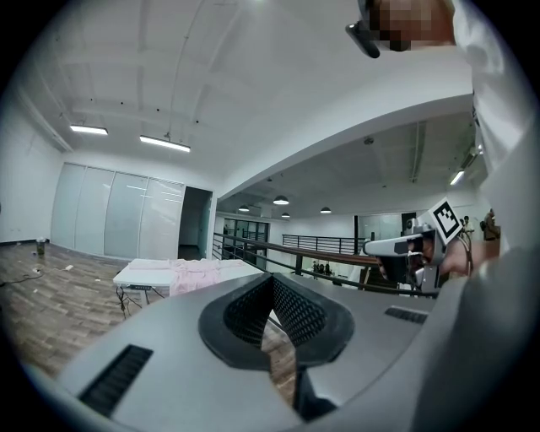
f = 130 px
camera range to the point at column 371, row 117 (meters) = 0.77
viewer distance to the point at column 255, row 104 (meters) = 2.19
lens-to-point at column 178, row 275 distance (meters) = 0.74
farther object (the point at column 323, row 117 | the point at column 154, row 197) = point at column 154, row 197
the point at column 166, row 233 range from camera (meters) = 2.92
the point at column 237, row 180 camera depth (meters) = 2.83
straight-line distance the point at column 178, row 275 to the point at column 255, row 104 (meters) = 3.11
